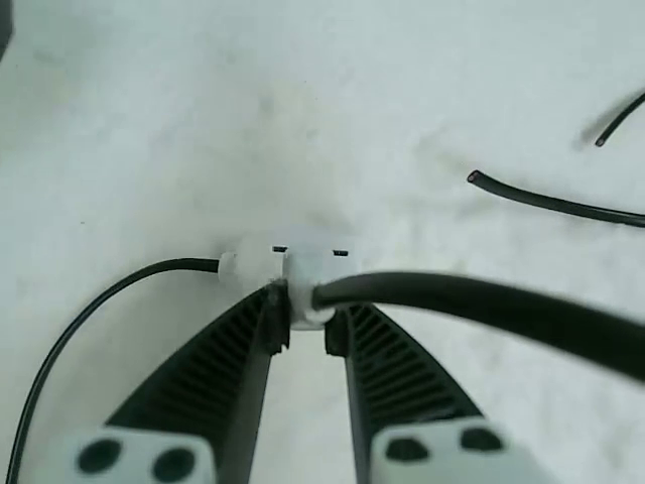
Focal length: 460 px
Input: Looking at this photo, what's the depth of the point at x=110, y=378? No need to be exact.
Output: The range from the camera to the point at x=110, y=378 is 8 in.
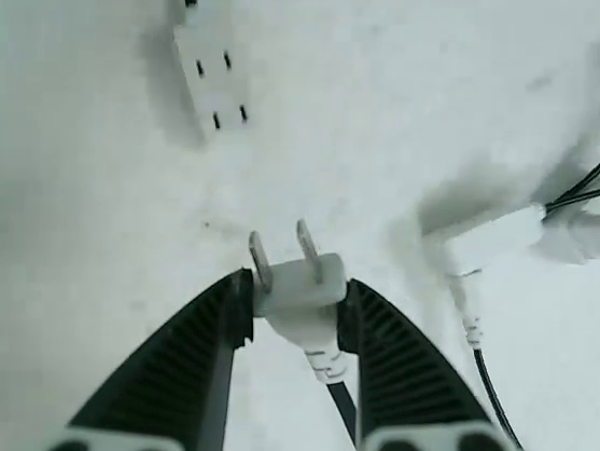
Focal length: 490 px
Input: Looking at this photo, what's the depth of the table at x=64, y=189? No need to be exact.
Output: The range from the camera to the table at x=64, y=189 is 9 in.
